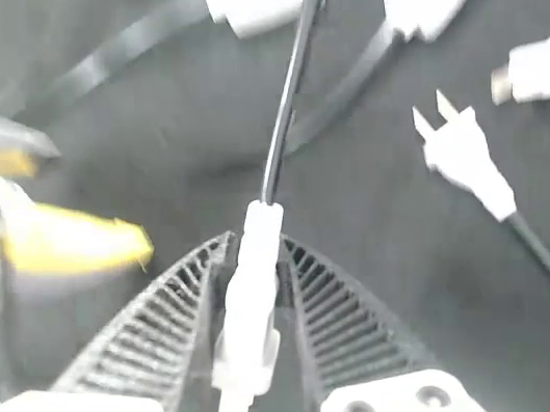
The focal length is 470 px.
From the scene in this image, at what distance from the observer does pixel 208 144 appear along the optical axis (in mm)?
224

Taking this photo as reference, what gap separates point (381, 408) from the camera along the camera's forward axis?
75mm

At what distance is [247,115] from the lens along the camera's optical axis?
0.730 ft

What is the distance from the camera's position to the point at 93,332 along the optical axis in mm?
219

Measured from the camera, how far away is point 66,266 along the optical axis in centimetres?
18.7

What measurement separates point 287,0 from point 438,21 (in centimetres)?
7.1

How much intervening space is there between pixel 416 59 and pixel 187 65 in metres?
0.111

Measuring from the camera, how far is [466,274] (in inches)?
7.31

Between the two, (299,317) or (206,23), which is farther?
(206,23)

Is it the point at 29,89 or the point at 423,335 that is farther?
the point at 29,89

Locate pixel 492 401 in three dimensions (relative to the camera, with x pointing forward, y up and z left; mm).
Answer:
(173, -73, -81)

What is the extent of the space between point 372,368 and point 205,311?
0.037m

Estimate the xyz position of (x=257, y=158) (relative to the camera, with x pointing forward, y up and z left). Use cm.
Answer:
(21.7, 2.2, 0.8)

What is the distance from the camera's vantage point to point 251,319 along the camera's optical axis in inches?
4.44

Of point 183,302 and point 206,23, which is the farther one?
point 206,23

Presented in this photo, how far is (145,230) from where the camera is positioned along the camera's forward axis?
22.3cm

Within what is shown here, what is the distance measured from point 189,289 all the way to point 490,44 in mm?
175

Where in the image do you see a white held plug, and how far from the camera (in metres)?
(250,308), 0.113 metres
